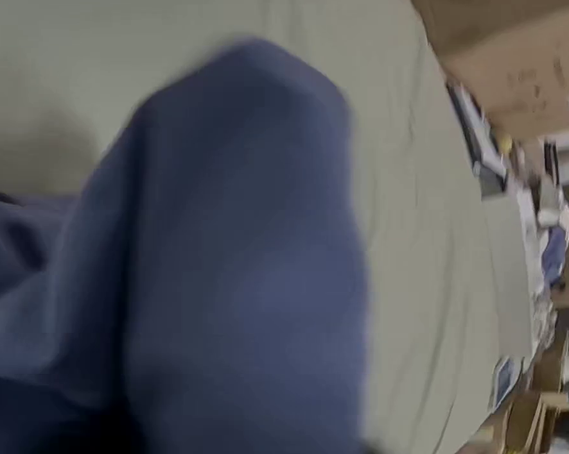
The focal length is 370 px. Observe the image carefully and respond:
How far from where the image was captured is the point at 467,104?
0.64 m

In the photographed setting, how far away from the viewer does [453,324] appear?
40.1 cm

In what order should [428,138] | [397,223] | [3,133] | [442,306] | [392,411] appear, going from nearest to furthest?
1. [3,133]
2. [392,411]
3. [397,223]
4. [442,306]
5. [428,138]

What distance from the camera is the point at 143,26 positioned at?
0.19 meters

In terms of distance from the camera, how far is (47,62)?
0.14m

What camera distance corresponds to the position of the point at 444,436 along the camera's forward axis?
355 millimetres

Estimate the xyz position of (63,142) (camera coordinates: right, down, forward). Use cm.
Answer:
(-9.8, -4.1, 14.2)

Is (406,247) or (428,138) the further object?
(428,138)

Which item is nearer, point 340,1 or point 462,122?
point 340,1

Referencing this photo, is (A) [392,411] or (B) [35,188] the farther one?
(A) [392,411]

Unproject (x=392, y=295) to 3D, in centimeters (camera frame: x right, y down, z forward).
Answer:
(9.5, 5.7, 30.6)

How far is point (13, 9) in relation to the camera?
132mm

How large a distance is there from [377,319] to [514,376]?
55.8 cm

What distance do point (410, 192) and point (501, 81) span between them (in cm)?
47.9

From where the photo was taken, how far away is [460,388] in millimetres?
399

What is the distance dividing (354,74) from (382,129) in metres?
0.06

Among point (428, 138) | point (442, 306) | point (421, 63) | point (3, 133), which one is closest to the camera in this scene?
point (3, 133)

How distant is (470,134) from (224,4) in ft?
1.68

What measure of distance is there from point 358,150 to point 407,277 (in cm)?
12.3

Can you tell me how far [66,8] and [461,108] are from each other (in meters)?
0.64

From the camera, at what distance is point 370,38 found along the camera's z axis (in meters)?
0.42

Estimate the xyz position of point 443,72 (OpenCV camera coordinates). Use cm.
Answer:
(30.4, -28.3, 61.2)

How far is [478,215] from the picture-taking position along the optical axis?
55.6 cm
